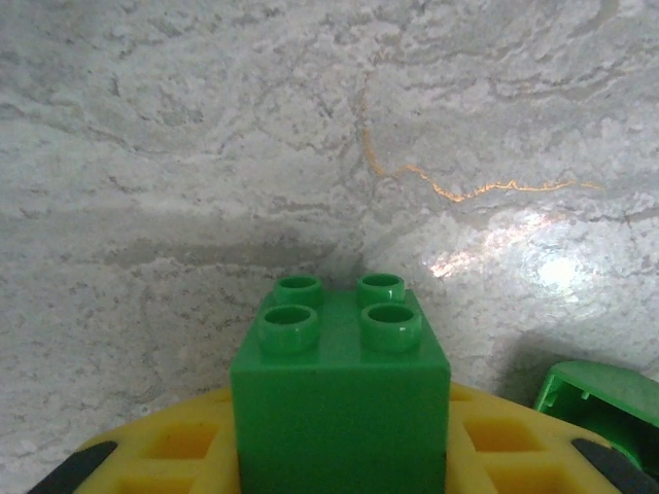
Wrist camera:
Seen from the camera, pixel (x=50, y=50) lies at a depth of 7.3cm.
Pixel (x=169, y=26) appears at a camera distance of 7.3cm.
Between pixel (x=138, y=95) and pixel (x=202, y=189), the distance is 2.1cm.
The picture puts pixel (x=10, y=120) at a depth of 7.5cm.
Pixel (x=454, y=409) and pixel (x=169, y=26) are 8.6cm apart.
